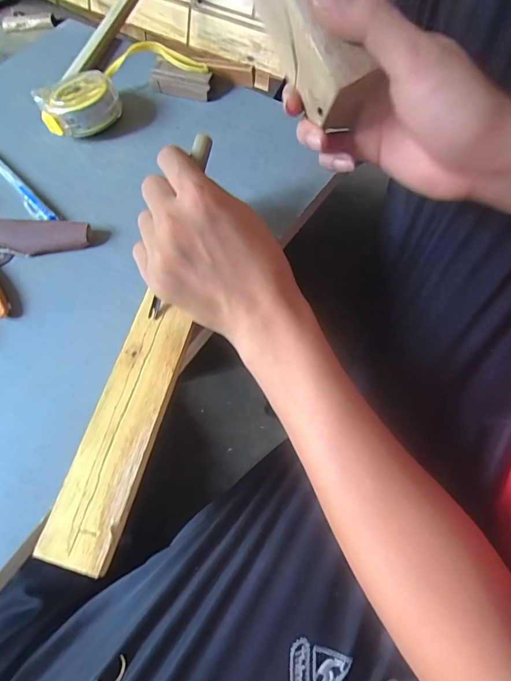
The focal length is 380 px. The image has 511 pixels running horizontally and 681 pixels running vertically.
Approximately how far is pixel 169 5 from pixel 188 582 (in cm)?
71.4

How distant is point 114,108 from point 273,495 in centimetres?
37.9

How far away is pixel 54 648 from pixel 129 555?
0.262ft

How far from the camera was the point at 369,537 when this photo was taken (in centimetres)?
19.9

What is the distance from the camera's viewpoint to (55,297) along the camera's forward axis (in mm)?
297

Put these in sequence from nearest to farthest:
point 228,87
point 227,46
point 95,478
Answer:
point 95,478 < point 228,87 < point 227,46

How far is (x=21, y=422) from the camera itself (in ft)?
0.851

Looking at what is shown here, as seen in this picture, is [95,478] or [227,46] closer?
[95,478]

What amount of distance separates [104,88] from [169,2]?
0.314m

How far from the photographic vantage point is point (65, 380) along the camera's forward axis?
272 millimetres

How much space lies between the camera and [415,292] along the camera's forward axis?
12.49 inches

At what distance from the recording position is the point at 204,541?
297 mm

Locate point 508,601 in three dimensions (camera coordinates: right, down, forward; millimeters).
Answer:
(128, 132, 191)

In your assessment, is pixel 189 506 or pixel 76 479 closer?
pixel 76 479

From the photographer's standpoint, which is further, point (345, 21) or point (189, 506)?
point (189, 506)

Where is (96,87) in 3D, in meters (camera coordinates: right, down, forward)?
(-0.148, -0.236, 0.351)

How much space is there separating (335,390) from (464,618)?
12.4 centimetres

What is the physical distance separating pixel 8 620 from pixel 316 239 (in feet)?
1.437

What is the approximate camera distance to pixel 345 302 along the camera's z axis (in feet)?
1.076

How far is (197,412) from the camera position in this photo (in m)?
0.495

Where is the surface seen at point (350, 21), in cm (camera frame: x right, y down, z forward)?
(4.9, -16.3, 19.3)

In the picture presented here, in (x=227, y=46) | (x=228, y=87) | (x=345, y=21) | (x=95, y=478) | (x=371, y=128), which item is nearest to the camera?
(x=345, y=21)

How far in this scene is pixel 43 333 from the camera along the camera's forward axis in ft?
0.941
